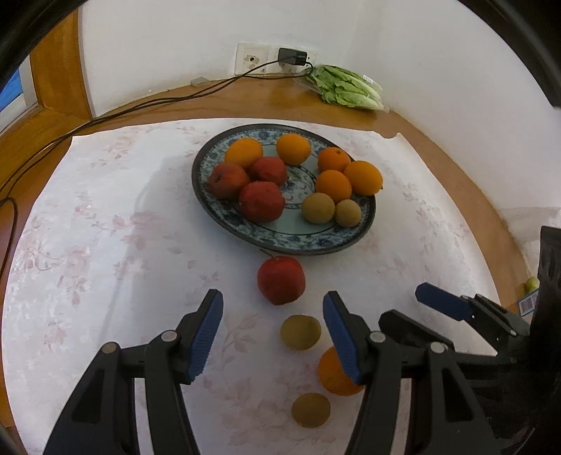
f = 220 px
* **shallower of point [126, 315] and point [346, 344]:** Point [346, 344]
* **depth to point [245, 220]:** 17cm
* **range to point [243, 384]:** 11cm
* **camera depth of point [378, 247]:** 19cm
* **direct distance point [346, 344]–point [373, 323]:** 9cm
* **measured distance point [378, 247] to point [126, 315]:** 22cm
